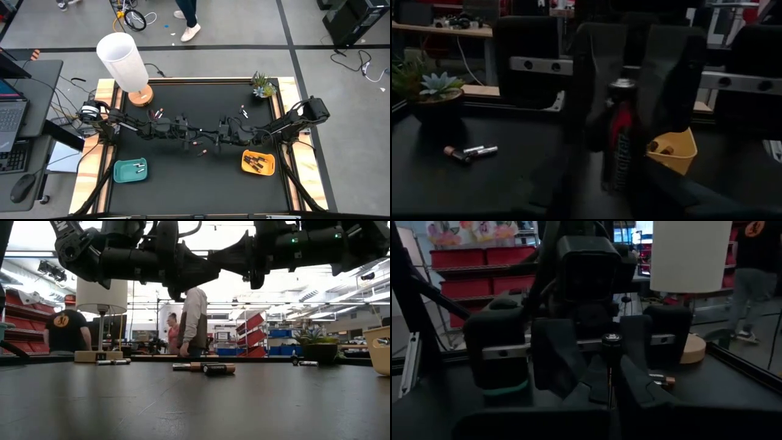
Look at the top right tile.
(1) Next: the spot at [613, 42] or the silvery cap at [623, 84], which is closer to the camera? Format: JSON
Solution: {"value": "silvery cap at [623, 84]"}
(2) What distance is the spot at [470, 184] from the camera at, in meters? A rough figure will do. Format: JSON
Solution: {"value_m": 0.32}
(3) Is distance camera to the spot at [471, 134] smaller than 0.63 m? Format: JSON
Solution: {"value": true}
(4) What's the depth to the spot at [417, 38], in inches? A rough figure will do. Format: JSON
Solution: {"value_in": 115}
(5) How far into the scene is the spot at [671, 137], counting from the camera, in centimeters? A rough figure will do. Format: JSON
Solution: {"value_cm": 44}
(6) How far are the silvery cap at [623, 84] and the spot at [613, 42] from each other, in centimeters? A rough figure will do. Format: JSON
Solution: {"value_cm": 5}
